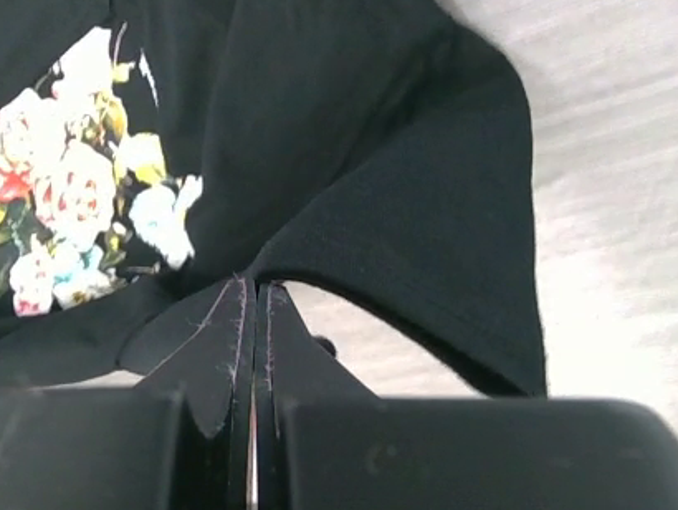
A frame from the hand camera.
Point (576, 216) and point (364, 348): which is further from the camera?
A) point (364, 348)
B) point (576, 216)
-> A)
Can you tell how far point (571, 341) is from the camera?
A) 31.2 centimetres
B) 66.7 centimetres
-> A)
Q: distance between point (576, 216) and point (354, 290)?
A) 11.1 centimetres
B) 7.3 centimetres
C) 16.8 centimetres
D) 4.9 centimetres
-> C)
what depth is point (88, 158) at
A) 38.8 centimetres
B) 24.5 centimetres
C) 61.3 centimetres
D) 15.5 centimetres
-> A)
